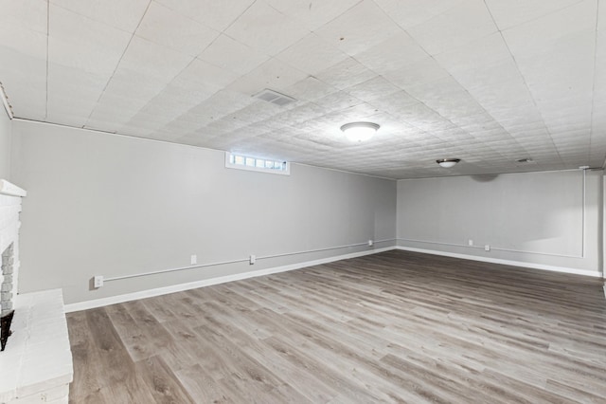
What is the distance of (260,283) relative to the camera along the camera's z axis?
16.0ft

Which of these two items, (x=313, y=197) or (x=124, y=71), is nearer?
(x=124, y=71)

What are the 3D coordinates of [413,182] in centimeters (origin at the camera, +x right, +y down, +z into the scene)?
(348, -61, 887)

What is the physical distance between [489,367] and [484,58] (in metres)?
2.42

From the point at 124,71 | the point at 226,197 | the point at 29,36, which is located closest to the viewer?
the point at 29,36

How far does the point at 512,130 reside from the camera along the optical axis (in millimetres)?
3367

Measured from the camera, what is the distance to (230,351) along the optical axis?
2.58 meters

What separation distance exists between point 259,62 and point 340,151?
2979 millimetres

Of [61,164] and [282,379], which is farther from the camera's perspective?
[61,164]

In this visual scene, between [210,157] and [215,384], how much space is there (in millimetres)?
3500

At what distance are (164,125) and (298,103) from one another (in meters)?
1.82

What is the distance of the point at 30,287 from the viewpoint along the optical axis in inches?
127

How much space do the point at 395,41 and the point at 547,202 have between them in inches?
281

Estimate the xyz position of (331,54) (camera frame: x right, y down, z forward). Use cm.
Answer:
(18, -93, 178)

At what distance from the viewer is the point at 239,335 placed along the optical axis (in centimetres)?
290

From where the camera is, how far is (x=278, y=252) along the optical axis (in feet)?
18.9

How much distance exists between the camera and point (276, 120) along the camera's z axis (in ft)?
10.3

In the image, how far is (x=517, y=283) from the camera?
518 cm

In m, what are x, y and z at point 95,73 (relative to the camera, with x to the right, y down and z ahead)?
(-1.53, -0.95, 2.07)

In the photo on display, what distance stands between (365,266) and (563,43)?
5350 millimetres

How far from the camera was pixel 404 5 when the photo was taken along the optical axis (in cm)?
134

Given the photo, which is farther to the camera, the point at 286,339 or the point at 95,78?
the point at 286,339

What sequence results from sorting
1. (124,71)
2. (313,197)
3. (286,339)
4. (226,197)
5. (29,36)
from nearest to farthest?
(29,36) < (124,71) < (286,339) < (226,197) < (313,197)
